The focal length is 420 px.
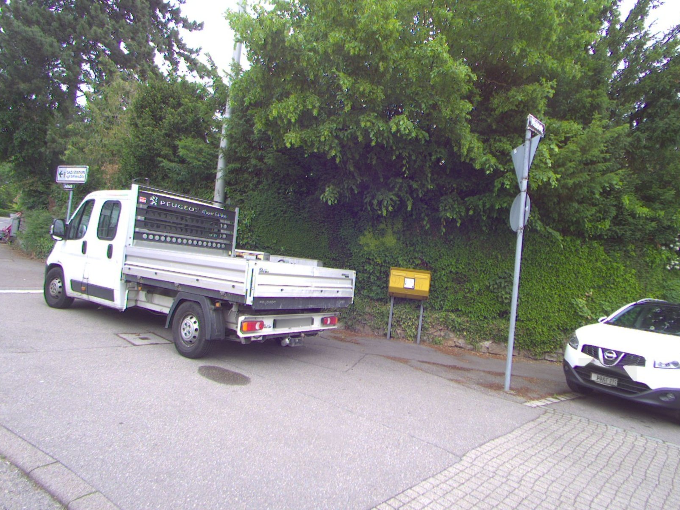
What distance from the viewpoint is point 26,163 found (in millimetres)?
17997

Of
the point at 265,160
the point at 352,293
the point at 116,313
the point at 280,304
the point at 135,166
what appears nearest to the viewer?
the point at 280,304

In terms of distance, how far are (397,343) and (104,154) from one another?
1114 cm

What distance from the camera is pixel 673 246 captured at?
9085 millimetres

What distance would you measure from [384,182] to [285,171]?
214 cm

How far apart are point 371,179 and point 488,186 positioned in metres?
2.69

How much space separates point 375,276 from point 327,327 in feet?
9.62

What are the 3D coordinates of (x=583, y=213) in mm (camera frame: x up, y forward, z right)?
(786, 8048, 4844)

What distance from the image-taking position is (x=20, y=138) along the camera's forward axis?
16528 mm

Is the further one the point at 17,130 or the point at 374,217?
the point at 17,130

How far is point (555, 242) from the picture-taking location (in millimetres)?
8572

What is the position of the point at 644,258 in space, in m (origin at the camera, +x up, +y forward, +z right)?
(-0.06, 9.02, 6.87)

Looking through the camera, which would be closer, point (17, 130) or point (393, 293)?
point (393, 293)

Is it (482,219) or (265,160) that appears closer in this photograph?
(482,219)

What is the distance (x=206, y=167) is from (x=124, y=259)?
14.1 feet

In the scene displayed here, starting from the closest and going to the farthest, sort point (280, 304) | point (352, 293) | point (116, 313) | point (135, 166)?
point (280, 304)
point (352, 293)
point (116, 313)
point (135, 166)

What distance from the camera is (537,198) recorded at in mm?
7895

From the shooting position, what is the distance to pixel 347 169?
8.33 m

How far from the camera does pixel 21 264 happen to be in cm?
1393

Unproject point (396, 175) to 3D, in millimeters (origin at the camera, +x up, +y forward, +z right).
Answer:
(1570, 8577, 1175)

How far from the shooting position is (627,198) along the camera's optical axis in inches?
321

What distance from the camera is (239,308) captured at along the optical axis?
5.18 m

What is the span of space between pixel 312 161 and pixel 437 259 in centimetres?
326
